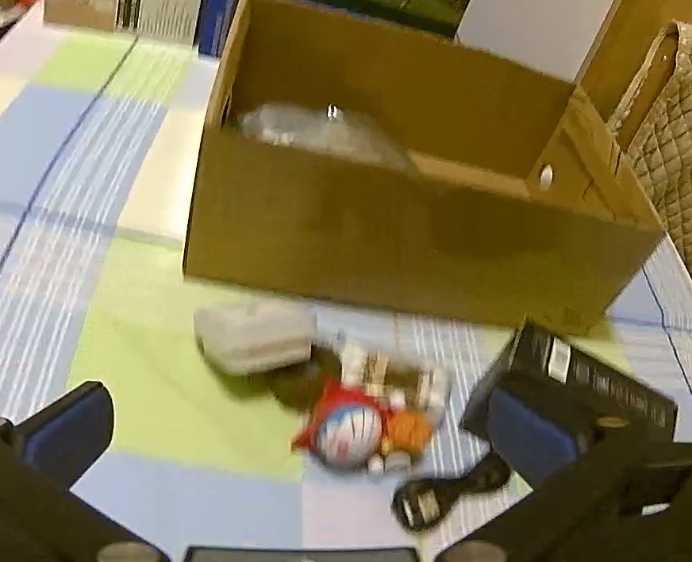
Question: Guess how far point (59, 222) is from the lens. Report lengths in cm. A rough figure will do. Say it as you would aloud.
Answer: Forty-one centimetres

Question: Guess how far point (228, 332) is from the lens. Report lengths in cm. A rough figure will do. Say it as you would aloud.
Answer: Thirty-three centimetres

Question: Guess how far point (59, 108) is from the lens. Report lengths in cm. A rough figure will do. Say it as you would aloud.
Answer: Forty-nine centimetres

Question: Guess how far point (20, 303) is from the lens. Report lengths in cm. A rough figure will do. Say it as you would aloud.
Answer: Thirty-five centimetres

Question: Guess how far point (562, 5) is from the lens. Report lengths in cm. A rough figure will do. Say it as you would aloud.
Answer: Ninety-one centimetres

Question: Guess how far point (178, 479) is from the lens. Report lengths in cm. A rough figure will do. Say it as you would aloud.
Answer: Thirty-one centimetres

